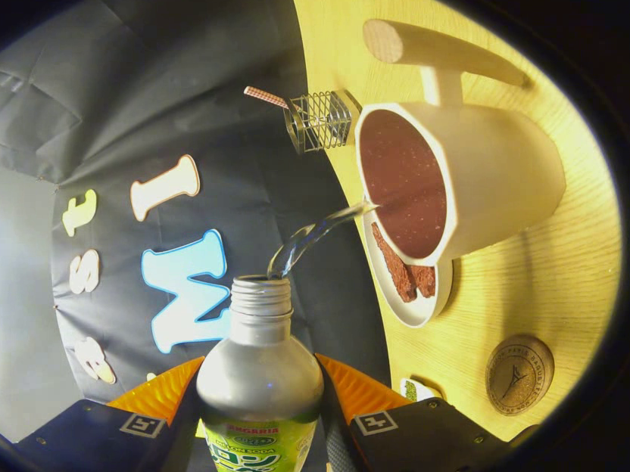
Let me know the depth of pixel (63, 251). Answer in inches.
26.7
what depth is pixel (160, 173) at
Answer in inches.
27.5
Please tell me the depth of pixel (201, 172) as seen from the camera. Answer in inches.
26.8
depth check: pixel (304, 402) beyond pixel (303, 87)?
no
